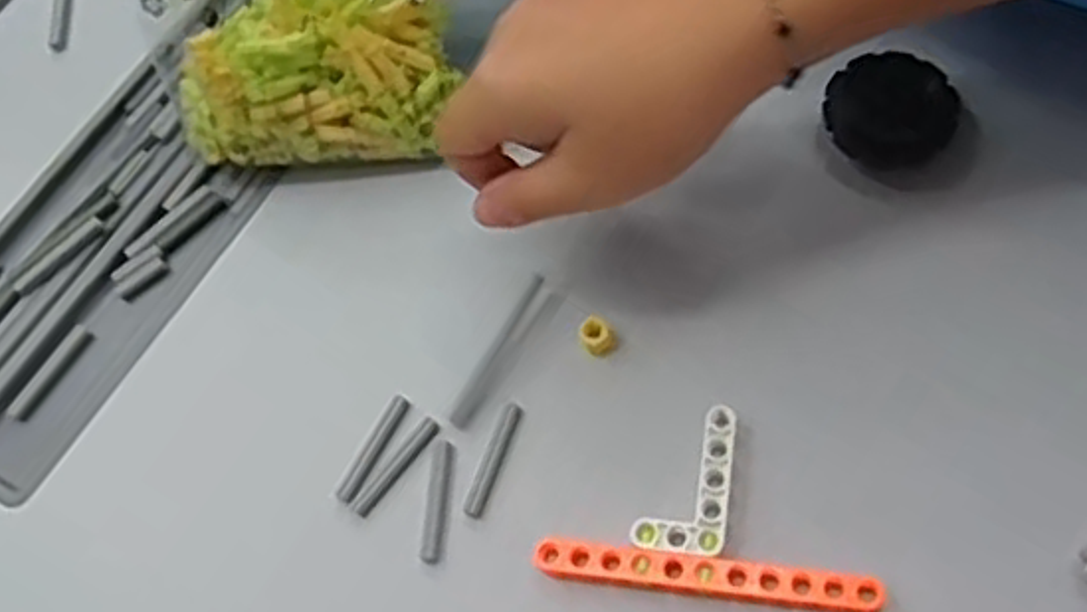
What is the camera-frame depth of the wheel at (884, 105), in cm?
42.9
